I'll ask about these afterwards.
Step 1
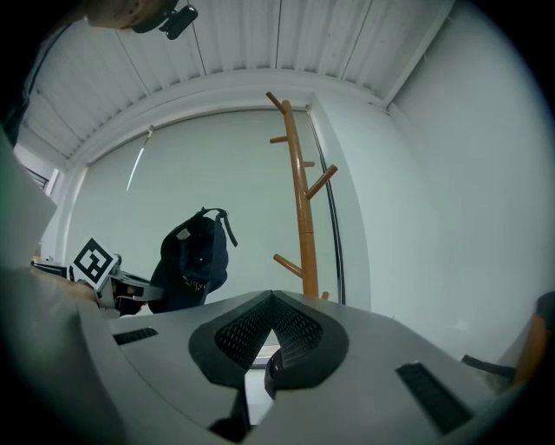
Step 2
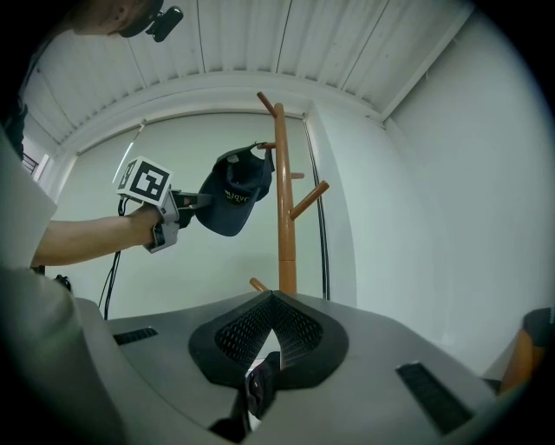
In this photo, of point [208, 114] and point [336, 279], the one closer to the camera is point [336, 279].
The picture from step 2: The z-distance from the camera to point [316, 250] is 784mm.
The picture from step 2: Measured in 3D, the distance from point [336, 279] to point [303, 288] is 200mm.
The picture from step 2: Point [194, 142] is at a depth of 797mm.
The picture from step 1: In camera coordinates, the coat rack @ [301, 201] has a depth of 285mm.
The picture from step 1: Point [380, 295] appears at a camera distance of 526mm.
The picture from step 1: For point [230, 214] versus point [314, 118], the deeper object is point [314, 118].
